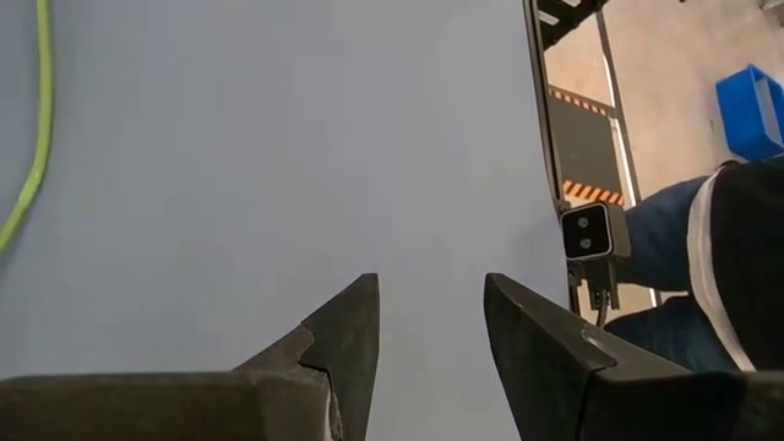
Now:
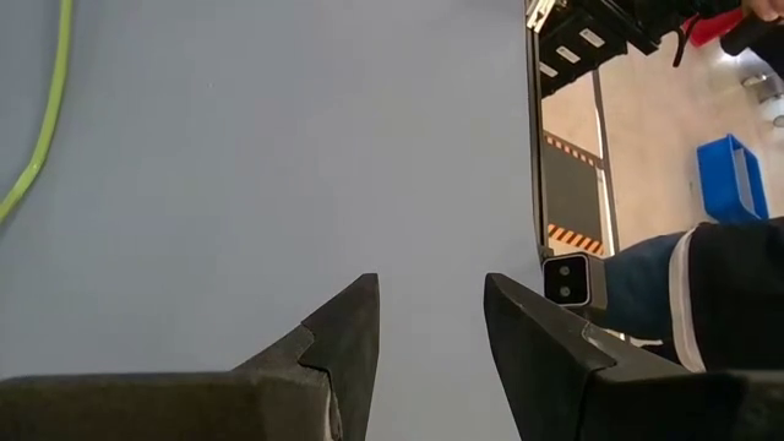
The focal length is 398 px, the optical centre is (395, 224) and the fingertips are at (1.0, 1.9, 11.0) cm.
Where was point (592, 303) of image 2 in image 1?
[614, 251]
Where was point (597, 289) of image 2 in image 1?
[618, 238]
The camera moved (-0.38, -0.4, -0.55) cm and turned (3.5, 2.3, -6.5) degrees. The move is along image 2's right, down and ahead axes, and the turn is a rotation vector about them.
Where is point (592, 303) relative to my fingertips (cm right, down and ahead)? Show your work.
In image 1: (614, 251)
Lens distortion: small
With the camera's turn undone = (614, 251) rotated by (-3.5, -2.3, 6.5) degrees = (590, 298)
Shift in y = 298 - 303 = -5 px, too small to triangulate
Estimated depth ≈ 31.8 cm
Right of the camera = (x - centre x) * depth / focal length = (592 - 395) * 31.8 / 398 = 15.7 cm
Down from the camera = (y - centre y) * depth / focal length = (303 - 224) * 31.8 / 398 = 6.3 cm
Offset = (right, down, depth) - fingertips = (15.7, 6.3, 31.8) - (1.0, 1.9, 11.0) = (14.7, 4.4, 20.8) cm
Between the fingers? no
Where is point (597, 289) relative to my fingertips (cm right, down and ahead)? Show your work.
In image 1: (618, 238)
Lens distortion: small
With the camera's turn undone = (618, 238) rotated by (-3.5, -2.3, 6.5) degrees = (594, 286)
Shift in x = 594 - 597 = -3 px, too small to triangulate
Estimated depth ≈ 32.6 cm
Right of the camera = (x - centre x) * depth / focal length = (597 - 395) * 32.6 / 398 = 16.5 cm
Down from the camera = (y - centre y) * depth / focal length = (289 - 224) * 32.6 / 398 = 5.3 cm
Offset = (right, down, depth) - fingertips = (16.5, 5.3, 32.6) - (1.0, 1.9, 11.0) = (15.5, 3.4, 21.6) cm
Between the fingers? no
